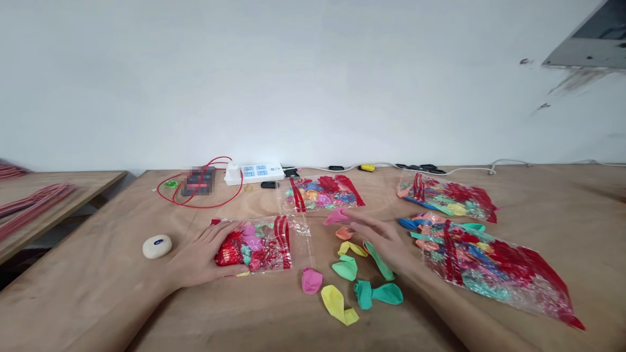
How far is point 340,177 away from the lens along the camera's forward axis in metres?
0.560

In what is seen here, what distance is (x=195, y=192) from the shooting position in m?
0.476

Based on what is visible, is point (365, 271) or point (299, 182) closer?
point (365, 271)

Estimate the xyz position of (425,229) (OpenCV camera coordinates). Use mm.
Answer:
(263, 169, 440)

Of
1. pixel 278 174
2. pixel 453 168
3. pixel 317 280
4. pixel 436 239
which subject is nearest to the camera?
pixel 317 280

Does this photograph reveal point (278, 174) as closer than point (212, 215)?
No

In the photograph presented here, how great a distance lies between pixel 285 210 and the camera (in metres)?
0.453

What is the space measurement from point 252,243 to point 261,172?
30.2 cm

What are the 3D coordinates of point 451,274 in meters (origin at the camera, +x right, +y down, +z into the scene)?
(0.261, 0.250, 0.361)

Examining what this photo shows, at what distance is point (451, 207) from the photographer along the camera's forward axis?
1.736 feet

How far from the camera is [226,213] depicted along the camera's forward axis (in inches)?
17.03

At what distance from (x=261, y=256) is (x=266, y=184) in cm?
28.4

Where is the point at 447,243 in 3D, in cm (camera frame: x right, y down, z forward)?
(28.8, 19.4, 40.8)

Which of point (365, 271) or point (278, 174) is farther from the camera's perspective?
point (278, 174)

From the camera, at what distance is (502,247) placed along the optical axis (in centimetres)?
41.4

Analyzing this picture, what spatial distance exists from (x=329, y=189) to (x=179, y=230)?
0.411 metres

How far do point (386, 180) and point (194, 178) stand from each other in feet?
2.218

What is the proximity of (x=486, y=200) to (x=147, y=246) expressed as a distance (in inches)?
33.95

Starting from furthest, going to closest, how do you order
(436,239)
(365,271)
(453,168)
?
(453,168), (436,239), (365,271)

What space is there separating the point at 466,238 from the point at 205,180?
72.7 cm

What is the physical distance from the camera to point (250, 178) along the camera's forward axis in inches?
20.99

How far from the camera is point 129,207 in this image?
420 millimetres

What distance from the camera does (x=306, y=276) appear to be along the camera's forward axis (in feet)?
1.038
